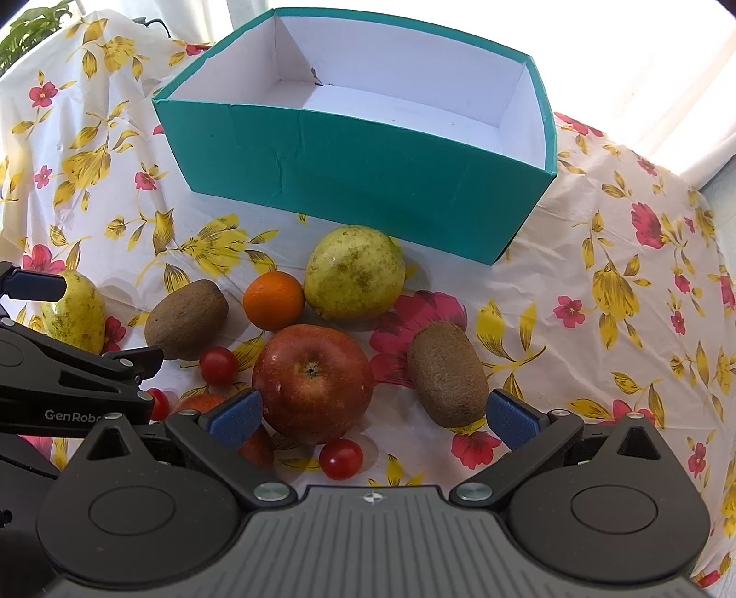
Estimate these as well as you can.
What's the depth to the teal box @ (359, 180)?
about 21.8 cm

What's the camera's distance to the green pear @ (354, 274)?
about 19.7 cm

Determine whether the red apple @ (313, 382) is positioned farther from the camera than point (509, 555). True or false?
true

